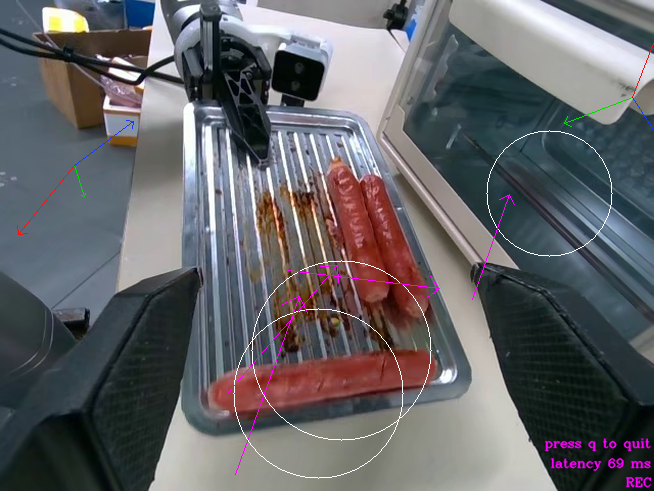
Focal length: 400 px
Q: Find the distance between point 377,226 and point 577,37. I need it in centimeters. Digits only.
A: 15
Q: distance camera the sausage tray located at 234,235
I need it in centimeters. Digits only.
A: 26
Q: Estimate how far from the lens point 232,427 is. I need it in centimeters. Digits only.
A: 17
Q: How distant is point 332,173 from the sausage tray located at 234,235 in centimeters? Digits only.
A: 9
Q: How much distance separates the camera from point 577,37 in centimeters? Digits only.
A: 21
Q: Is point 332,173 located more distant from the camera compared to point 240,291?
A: yes
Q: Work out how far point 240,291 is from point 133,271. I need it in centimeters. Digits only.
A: 7
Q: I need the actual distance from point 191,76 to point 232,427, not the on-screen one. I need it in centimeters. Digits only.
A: 25
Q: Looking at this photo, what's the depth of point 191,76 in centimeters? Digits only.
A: 30
